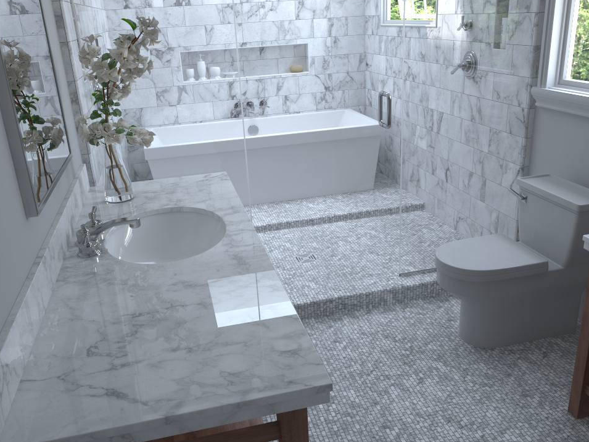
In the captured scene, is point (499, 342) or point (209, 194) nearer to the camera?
point (209, 194)

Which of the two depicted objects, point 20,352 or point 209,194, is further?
point 209,194

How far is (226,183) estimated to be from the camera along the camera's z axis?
240cm

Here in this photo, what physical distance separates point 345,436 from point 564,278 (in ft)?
4.12

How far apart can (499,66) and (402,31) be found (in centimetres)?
127

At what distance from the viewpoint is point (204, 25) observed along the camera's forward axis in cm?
648

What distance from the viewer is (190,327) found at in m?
1.31

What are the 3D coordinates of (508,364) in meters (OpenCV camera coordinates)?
(0.98, 0.66, 2.52)

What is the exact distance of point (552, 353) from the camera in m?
2.58

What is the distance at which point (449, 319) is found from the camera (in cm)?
290

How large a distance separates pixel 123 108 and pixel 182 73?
82 centimetres

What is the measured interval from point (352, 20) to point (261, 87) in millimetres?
1455

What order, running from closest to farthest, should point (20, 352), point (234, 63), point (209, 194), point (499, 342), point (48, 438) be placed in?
point (48, 438) < point (20, 352) < point (209, 194) < point (499, 342) < point (234, 63)

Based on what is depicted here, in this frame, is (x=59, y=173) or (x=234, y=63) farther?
(x=234, y=63)

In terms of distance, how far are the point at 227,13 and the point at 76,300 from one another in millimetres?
5720

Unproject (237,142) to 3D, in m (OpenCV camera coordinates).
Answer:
(-0.59, -0.81, 5.64)

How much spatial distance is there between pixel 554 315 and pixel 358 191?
11.3ft

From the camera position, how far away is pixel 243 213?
2028 mm

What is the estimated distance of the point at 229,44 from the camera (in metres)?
6.46

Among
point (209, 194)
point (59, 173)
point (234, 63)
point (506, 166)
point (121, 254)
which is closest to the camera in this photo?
point (59, 173)

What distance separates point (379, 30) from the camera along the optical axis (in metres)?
6.53

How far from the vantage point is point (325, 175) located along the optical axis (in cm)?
582

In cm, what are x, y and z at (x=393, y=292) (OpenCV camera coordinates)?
(55, 40, 305)
